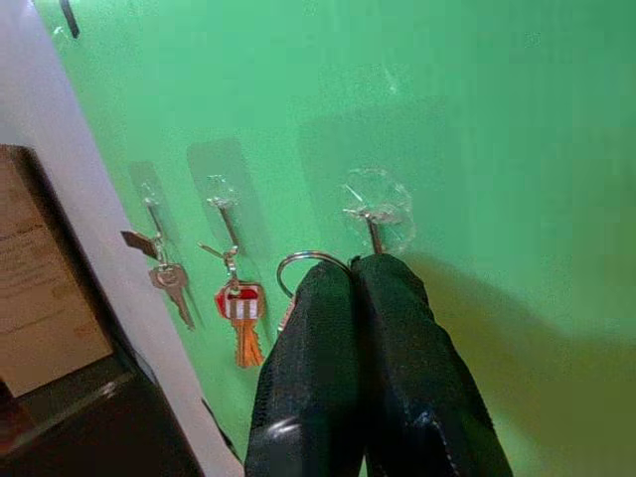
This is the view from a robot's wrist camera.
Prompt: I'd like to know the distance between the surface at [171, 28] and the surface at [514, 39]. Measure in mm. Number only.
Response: 131

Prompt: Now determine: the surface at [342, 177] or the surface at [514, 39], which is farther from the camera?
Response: surface at [342, 177]

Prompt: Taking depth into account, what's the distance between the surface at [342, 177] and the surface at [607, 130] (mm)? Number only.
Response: 65

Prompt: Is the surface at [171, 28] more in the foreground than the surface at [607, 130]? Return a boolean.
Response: False

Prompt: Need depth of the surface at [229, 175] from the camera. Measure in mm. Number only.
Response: 171

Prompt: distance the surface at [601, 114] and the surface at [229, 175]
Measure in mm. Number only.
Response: 135

